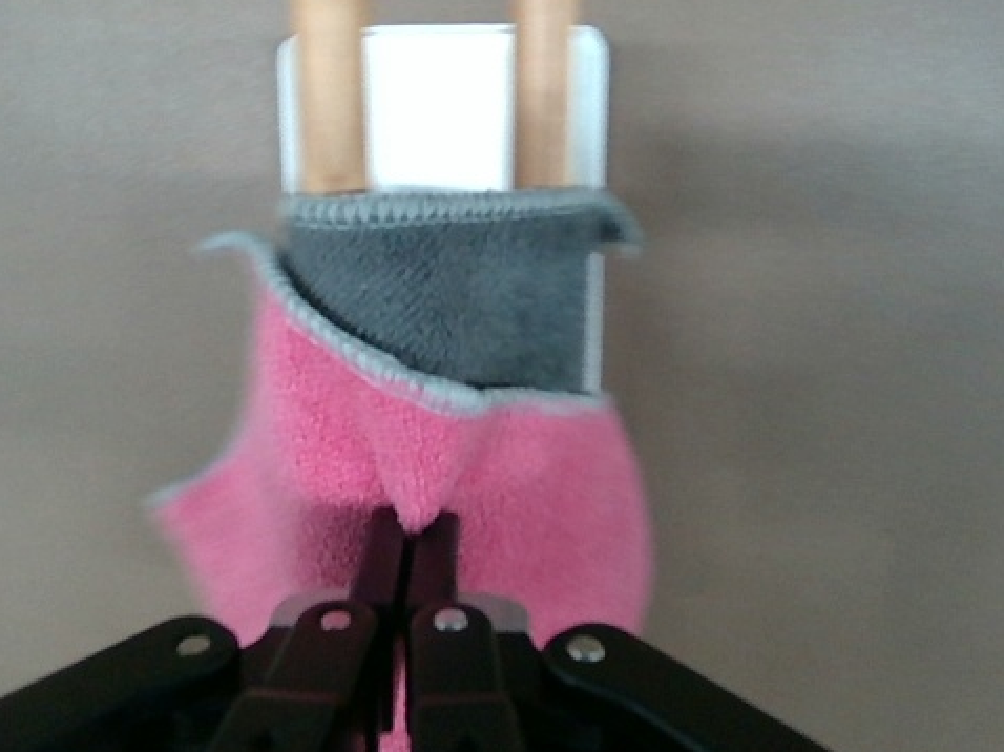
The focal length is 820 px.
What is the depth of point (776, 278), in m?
0.286
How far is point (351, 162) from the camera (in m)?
0.155
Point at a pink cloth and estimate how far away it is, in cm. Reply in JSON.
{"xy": [347, 431], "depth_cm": 16.1}
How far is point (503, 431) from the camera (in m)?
0.169
